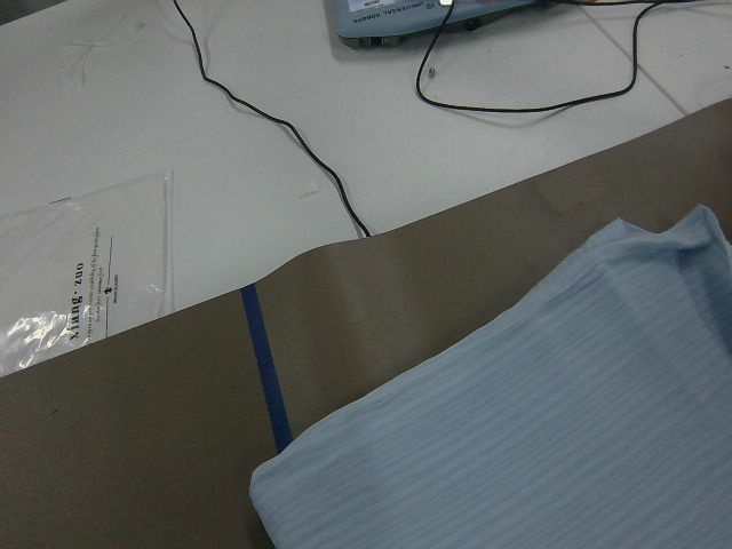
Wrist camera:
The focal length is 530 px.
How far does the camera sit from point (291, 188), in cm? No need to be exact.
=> 53 centimeters
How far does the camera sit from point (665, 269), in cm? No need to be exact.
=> 29 centimeters
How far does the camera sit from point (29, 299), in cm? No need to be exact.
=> 51 centimeters
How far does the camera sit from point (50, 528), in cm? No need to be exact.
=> 29 centimeters
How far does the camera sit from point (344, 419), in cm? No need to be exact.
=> 27 centimeters
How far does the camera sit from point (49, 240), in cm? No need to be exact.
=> 54 centimeters
